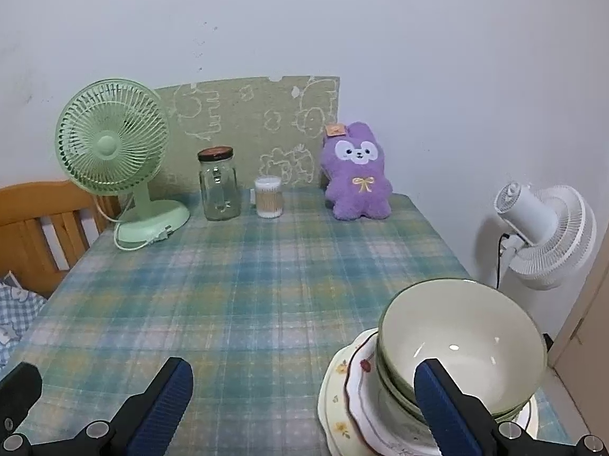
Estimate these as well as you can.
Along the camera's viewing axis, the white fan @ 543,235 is 624 mm out.
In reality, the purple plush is 121 mm wide.
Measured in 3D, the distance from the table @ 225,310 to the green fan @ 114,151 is 323 mm.
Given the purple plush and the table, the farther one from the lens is the purple plush.
